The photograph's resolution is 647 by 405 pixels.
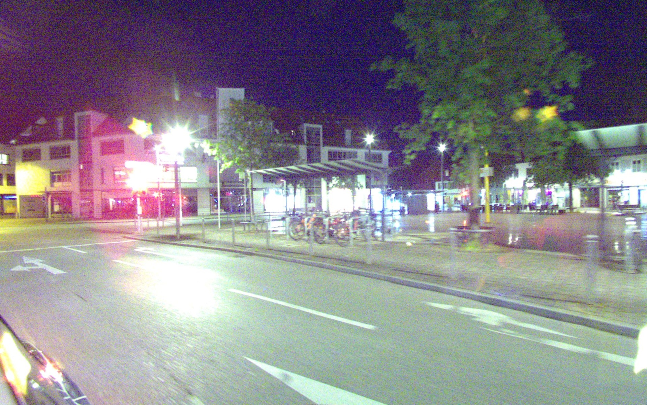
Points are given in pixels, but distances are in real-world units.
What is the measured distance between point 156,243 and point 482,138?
13.1 meters

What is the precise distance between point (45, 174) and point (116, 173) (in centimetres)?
1270

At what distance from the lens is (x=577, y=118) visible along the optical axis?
715 centimetres

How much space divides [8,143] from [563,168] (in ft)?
256

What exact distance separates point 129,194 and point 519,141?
42.6 m

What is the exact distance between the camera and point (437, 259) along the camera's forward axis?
25.0 ft

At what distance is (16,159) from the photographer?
53.6 m

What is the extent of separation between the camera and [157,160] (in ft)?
138

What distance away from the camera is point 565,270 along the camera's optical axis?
20.0 ft

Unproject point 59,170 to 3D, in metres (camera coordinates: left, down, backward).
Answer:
(34.78, -4.03, -45.07)

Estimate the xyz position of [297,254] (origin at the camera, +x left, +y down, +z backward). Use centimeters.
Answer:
(60, 142, -927)

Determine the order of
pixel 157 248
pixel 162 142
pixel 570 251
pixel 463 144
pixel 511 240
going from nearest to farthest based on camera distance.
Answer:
pixel 570 251 → pixel 463 144 → pixel 511 240 → pixel 157 248 → pixel 162 142

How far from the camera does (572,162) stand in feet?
112

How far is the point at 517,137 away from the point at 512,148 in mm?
376

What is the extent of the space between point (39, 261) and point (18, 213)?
2010 inches

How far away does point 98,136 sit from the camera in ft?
139

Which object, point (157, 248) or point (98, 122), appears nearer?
point (157, 248)

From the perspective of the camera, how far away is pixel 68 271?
8116 millimetres

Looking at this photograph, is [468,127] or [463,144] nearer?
[468,127]

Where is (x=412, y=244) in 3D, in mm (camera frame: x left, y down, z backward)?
(-2767, 1232, -9892)

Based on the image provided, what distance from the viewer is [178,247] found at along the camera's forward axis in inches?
505

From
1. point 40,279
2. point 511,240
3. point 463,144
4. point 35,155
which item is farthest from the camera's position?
point 35,155

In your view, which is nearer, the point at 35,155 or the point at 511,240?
the point at 511,240
